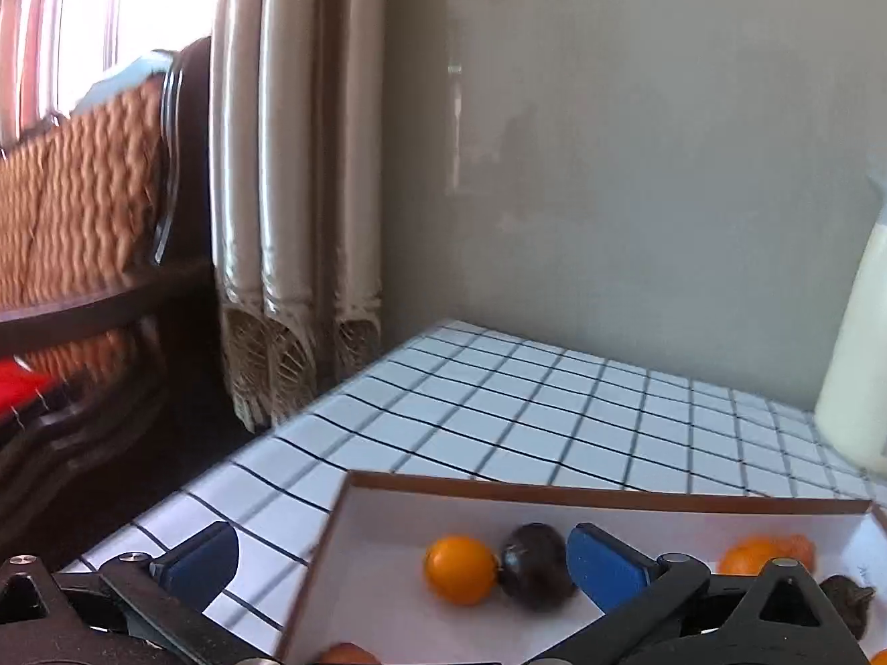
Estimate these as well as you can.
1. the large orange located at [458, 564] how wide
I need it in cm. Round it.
3 cm
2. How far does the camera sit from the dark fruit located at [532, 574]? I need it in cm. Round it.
21 cm
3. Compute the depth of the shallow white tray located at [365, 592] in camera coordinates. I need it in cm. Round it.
22 cm
